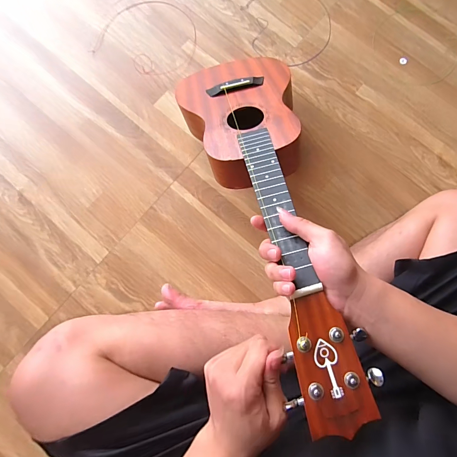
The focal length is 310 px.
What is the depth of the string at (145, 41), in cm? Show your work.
Edge pixels: (91, 49), (197, 49)
Physical span ≈ 23.0 cm
Span in the image = 197 − 91 = 106 px
Distance = focal length × physical span ÷ span in the image = 310 × 23.0 ÷ 106 = 67.3 cm
